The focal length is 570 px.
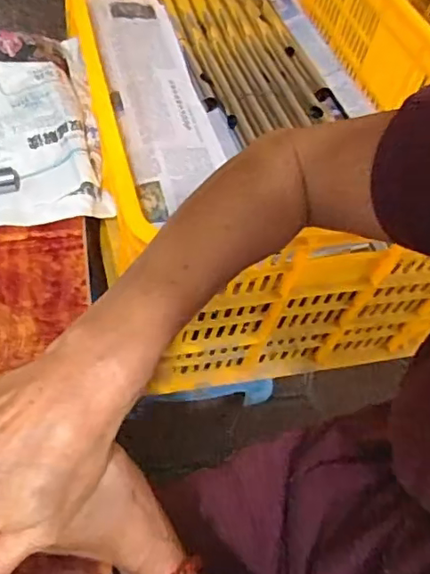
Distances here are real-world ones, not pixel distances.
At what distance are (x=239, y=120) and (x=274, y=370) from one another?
0.320m

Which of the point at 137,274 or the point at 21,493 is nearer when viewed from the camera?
the point at 21,493

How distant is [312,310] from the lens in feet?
2.123

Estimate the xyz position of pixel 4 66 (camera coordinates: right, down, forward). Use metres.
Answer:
(-0.243, -0.256, 0.605)

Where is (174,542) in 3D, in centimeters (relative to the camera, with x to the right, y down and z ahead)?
(-2.7, 14.8, 36.0)

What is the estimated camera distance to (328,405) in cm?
126.7

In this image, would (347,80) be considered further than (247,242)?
Yes

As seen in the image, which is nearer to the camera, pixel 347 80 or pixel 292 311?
pixel 292 311

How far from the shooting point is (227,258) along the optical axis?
0.334 metres

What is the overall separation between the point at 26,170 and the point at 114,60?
257 mm

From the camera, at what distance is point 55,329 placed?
48.2 cm

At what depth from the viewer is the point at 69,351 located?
274mm

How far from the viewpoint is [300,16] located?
87.1 centimetres

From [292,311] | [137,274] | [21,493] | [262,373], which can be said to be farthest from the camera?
[262,373]

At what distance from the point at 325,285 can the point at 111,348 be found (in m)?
0.371

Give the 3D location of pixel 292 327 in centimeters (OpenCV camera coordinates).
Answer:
(8.3, 4.2, 67.4)

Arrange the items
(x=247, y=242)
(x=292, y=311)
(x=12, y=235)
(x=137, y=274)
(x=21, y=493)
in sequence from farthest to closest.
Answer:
(x=292, y=311)
(x=12, y=235)
(x=247, y=242)
(x=137, y=274)
(x=21, y=493)

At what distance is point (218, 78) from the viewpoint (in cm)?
76.6

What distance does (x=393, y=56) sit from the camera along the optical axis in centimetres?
75.6

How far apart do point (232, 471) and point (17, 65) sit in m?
0.487

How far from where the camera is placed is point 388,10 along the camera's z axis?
769 mm

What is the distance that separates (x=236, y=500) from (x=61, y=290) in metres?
0.244

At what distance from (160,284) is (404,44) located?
0.598 meters
